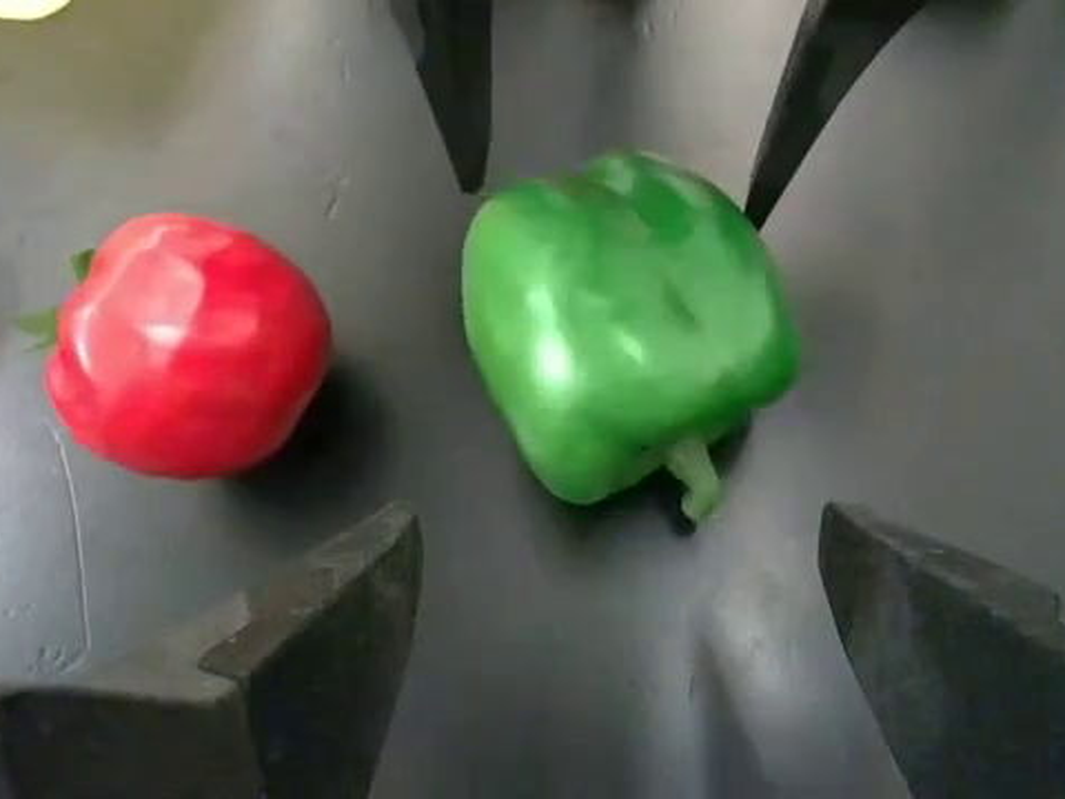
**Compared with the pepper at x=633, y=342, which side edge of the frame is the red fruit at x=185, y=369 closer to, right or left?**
left

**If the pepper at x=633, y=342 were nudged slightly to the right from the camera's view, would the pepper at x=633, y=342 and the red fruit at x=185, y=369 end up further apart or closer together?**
further apart

